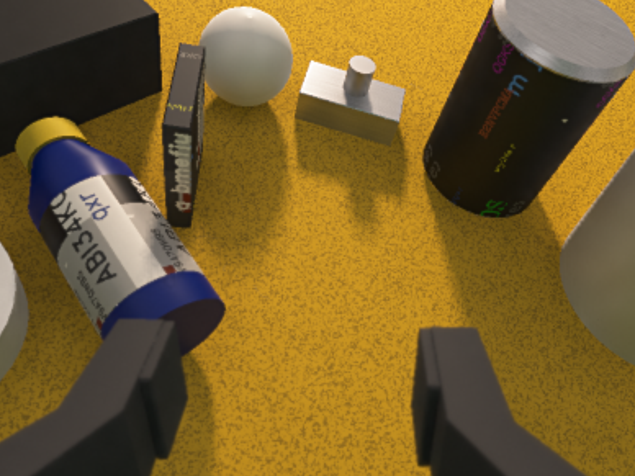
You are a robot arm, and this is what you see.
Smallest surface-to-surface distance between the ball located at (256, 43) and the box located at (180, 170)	28 millimetres
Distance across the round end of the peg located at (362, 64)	16 millimetres
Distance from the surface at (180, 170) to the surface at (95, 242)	52 millimetres
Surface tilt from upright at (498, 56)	0 degrees
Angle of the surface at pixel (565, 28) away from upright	90 degrees
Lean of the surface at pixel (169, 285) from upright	80 degrees
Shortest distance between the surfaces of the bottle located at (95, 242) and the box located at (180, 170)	7 millimetres
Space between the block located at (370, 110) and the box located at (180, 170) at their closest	63 millimetres
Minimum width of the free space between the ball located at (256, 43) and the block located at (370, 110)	9 millimetres
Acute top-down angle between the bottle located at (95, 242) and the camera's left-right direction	54 degrees
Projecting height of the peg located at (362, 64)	18 millimetres
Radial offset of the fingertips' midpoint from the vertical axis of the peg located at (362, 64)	235 millimetres
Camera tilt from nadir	37 degrees
